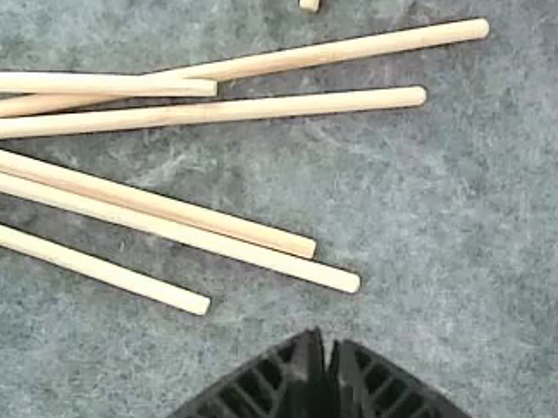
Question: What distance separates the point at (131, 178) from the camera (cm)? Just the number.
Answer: 23.4

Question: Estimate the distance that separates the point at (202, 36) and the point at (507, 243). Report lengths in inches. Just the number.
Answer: 4.3

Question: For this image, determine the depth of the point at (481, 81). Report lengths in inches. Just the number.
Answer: 9.1

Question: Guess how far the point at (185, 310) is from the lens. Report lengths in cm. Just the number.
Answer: 23.0

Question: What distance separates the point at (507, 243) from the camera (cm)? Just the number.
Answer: 22.7

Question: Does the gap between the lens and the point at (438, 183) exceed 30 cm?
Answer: no

